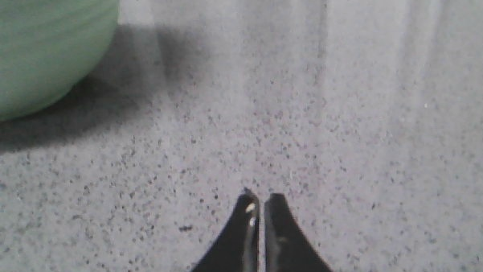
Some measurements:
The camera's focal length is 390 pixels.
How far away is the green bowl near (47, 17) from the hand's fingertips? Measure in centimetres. 16.9 cm, roughly.
